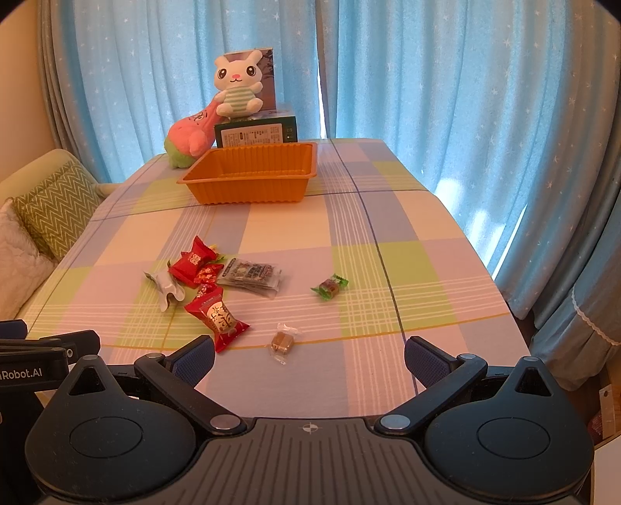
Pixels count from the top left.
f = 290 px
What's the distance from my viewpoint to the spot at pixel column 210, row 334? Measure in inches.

12.9 inches

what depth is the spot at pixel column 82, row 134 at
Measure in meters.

1.081 meters

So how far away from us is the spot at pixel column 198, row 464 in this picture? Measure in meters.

0.042 meters

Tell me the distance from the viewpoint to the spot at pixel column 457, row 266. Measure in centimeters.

40.1 centimeters

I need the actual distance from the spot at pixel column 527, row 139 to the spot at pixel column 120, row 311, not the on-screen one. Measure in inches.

46.1 inches

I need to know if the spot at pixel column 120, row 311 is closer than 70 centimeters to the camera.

yep

